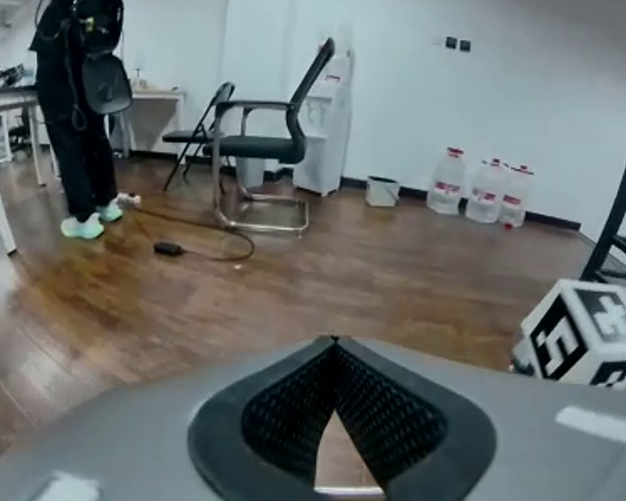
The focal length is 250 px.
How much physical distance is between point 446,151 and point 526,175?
2.269 ft

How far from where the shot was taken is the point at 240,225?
1.27 metres

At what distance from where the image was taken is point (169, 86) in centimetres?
195.6

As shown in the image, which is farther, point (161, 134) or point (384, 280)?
point (161, 134)

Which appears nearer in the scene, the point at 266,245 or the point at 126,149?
the point at 266,245

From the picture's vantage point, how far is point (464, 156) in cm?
174.1

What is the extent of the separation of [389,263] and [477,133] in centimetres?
144.7

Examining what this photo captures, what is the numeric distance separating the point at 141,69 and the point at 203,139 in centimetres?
155.2

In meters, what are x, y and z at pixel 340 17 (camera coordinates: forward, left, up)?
(1.451, -0.188, 1.765)

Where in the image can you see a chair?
(278, 139)

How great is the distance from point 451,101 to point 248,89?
160.2 centimetres

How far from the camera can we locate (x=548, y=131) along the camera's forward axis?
1445 mm

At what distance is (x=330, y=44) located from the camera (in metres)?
0.87

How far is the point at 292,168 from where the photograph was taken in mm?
2049

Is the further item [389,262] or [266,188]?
[266,188]

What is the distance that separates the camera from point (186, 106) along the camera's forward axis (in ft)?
6.68

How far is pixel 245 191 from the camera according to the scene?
66.22 inches

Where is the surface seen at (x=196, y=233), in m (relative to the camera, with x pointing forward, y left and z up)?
(1.203, 0.579, 0.076)
